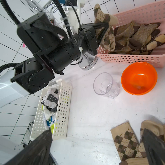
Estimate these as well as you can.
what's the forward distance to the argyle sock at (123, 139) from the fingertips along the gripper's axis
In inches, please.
5.5 in.
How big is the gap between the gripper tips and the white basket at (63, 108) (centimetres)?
43.0 cm.
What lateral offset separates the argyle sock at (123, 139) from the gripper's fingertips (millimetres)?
93 mm right.
